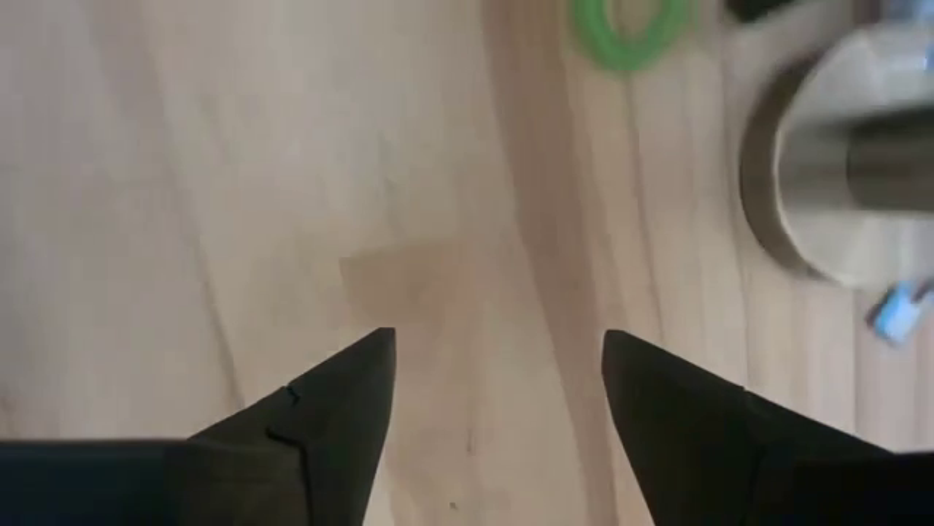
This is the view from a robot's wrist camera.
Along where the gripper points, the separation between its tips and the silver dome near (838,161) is 8 cm.
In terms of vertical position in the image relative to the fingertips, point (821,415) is further down.
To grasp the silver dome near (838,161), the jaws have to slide right.
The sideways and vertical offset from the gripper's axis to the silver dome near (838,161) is 13 cm to the right and 3 cm up.
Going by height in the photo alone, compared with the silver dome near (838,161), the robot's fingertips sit lower.
